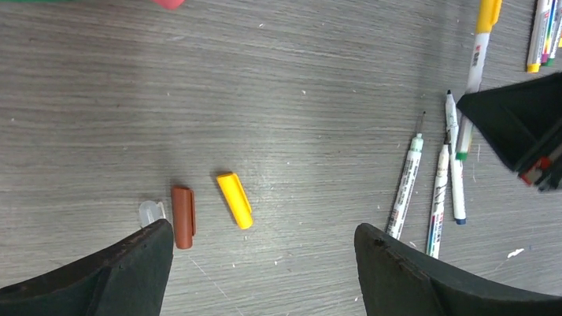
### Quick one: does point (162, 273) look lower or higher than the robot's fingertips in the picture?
Lower

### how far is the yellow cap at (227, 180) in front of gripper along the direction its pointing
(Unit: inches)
2.7

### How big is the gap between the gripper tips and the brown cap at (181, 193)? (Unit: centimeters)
8.7

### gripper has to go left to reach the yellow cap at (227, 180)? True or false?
True

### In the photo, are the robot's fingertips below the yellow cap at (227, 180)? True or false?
True

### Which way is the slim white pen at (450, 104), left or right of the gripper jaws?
right

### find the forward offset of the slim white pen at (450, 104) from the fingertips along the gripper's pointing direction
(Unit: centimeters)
16.7

